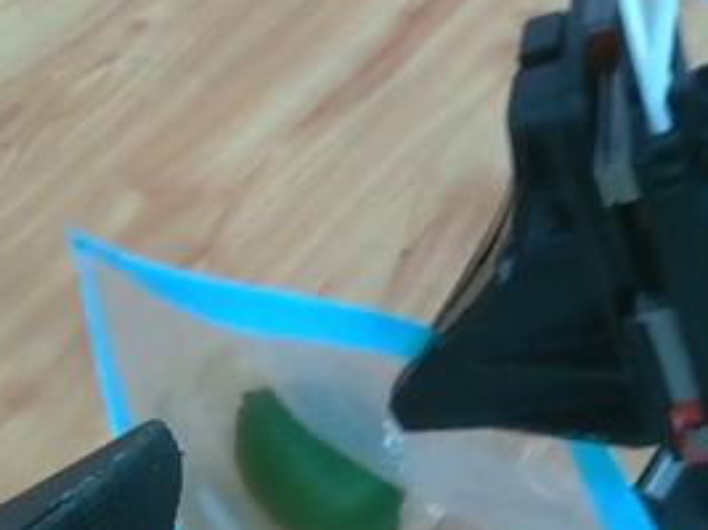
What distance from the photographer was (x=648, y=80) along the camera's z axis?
199mm

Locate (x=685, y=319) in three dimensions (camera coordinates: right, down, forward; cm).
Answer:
(7.1, 1.2, 21.4)

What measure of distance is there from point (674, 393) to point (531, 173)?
0.06 meters

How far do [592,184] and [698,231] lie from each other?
0.02m

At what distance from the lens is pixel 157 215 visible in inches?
21.62

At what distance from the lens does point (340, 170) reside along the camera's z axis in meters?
0.57

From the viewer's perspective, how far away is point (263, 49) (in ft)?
1.98

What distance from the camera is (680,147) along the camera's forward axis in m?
0.20

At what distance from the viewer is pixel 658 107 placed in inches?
7.90

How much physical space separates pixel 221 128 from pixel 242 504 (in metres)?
0.21

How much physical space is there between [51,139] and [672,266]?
42.5cm

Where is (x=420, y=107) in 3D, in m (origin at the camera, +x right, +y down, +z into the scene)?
(0.039, -0.090, 0.597)

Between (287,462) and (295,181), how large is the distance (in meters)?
0.18

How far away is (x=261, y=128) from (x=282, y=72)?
0.130 feet

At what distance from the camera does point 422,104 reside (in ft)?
1.96

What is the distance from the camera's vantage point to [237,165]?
0.57 meters

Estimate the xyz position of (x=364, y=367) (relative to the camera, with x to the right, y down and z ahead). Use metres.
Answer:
(0.003, 0.030, 0.299)

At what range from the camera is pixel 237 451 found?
47.5 cm
